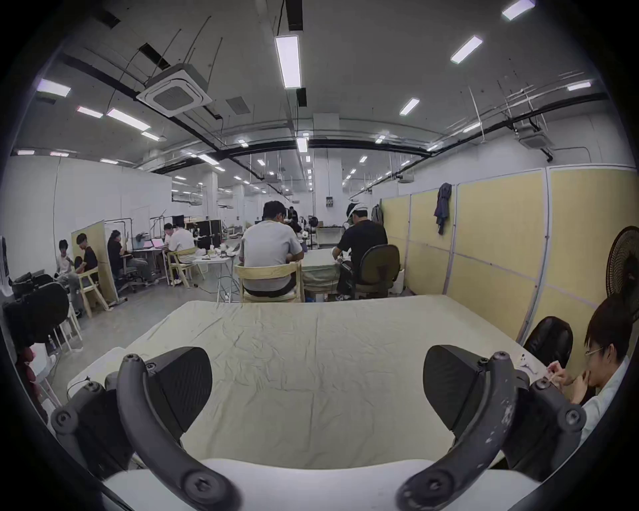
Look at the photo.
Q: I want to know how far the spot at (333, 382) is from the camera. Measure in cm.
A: 58.3cm.
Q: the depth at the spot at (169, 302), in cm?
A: 226.5cm.
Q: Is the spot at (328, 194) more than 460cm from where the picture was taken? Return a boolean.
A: True
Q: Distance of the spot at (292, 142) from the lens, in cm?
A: 561.9cm.
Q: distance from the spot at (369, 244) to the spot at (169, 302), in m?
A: 2.947m.
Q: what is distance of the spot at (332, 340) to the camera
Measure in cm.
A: 83.7cm.
